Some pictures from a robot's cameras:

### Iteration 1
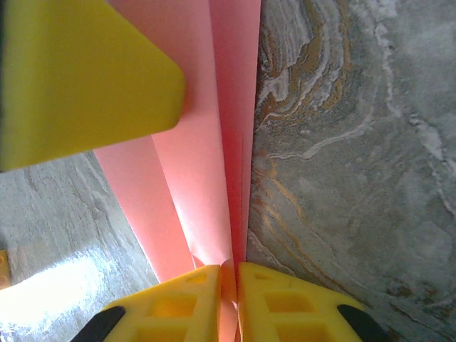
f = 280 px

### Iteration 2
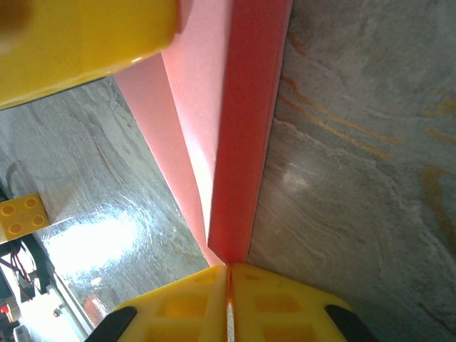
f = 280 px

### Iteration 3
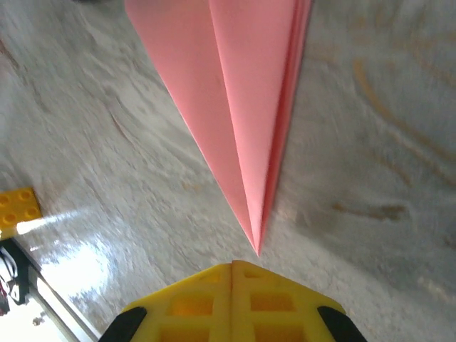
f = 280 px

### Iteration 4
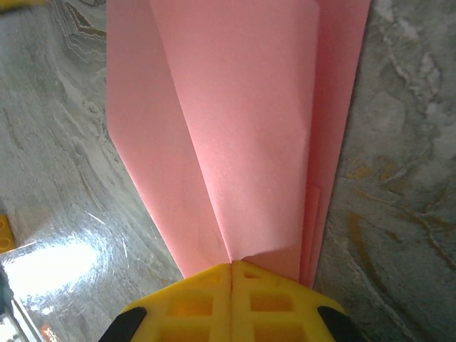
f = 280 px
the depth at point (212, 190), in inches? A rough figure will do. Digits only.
4

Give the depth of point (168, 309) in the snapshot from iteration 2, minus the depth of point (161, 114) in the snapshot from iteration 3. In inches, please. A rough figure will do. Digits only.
-3

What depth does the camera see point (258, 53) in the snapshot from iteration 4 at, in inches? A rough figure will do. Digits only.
3

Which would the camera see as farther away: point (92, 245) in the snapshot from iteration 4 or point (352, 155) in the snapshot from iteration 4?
point (92, 245) in the snapshot from iteration 4

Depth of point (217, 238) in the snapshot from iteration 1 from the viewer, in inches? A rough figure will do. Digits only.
4

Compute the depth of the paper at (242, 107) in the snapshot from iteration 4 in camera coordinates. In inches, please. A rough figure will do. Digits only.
3

